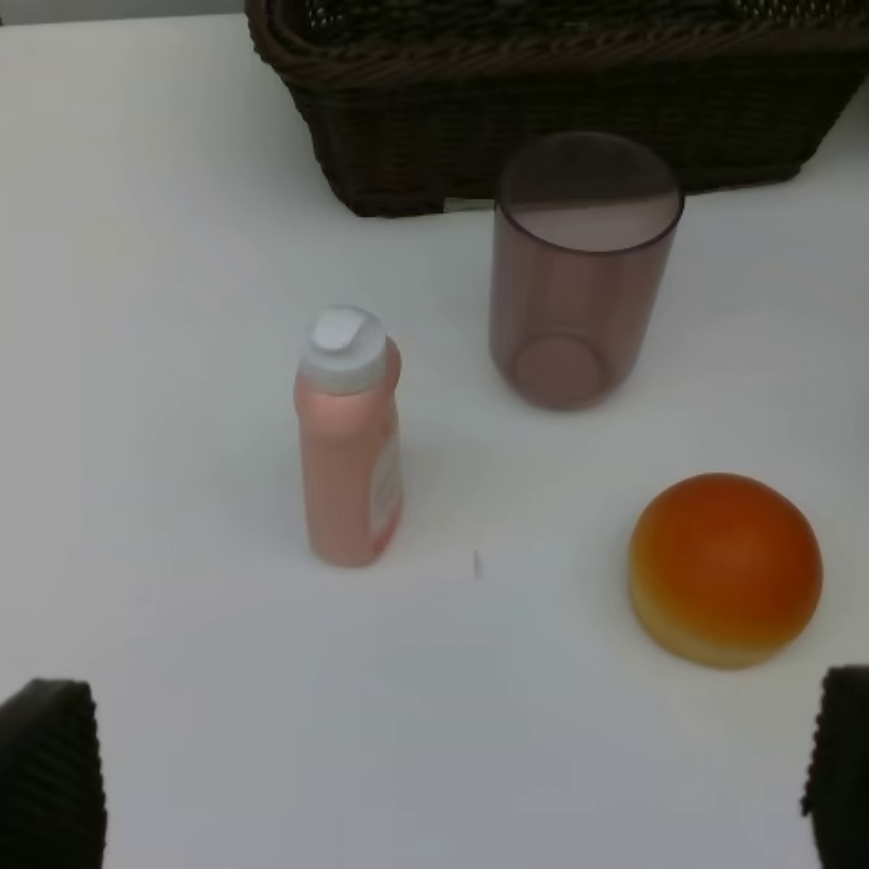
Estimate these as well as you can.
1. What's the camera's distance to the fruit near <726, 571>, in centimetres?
About 36.9 centimetres.
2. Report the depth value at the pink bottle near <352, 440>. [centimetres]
I'd say 35.0 centimetres.
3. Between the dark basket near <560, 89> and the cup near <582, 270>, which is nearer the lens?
The cup is in front.
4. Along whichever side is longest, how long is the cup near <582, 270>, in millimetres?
Maybe 111 millimetres.
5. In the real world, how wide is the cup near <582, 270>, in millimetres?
About 64 millimetres across.
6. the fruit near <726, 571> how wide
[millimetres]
Around 65 millimetres, I'd say.
